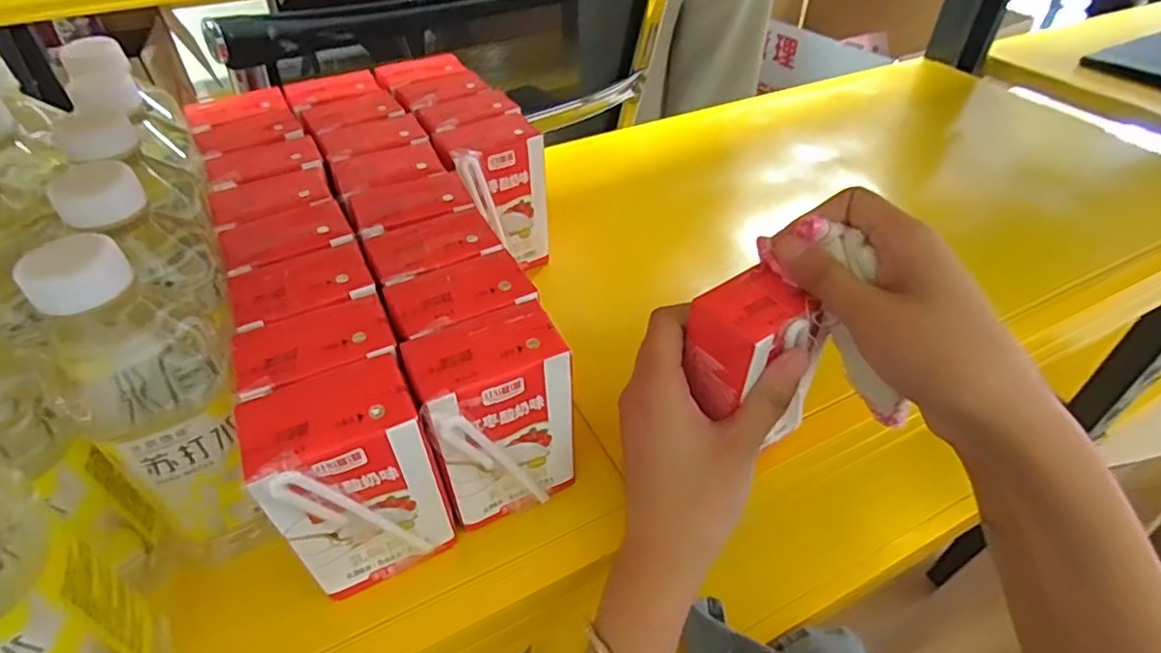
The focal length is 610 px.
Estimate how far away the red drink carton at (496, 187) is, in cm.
43.3
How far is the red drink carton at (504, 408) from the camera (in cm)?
29.6
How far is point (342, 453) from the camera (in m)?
0.25
